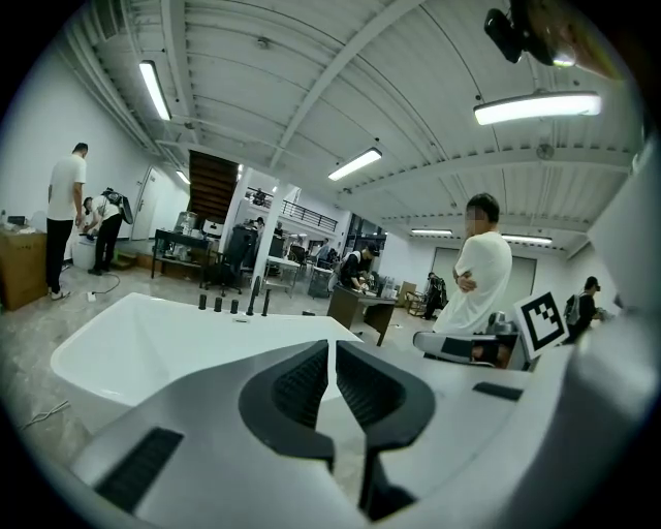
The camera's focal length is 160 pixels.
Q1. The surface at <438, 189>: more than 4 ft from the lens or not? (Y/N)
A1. Y.

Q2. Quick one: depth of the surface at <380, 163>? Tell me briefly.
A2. I'd estimate 7.9 ft.

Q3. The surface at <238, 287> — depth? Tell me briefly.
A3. Maybe 9.4 ft.

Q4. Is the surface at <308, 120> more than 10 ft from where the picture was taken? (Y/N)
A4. N.

